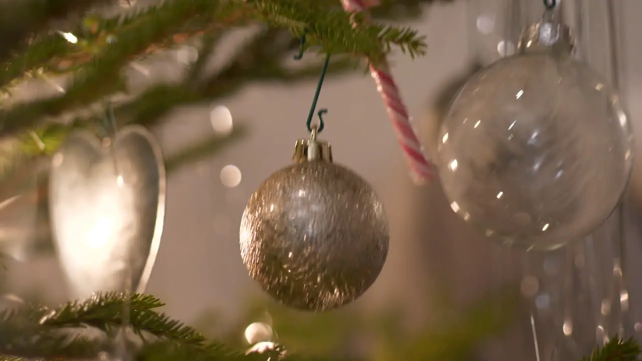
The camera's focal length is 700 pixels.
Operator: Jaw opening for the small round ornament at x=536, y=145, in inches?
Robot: roughly 3.0 inches
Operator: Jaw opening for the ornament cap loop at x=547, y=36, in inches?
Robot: roughly 0.9 inches
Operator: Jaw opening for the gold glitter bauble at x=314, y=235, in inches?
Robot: roughly 2.2 inches
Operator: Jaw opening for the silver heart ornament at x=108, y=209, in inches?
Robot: roughly 2.1 inches
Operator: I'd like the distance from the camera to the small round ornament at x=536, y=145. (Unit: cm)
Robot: roughly 26.8 centimetres
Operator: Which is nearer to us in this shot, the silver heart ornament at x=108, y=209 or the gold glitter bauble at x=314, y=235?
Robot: the gold glitter bauble
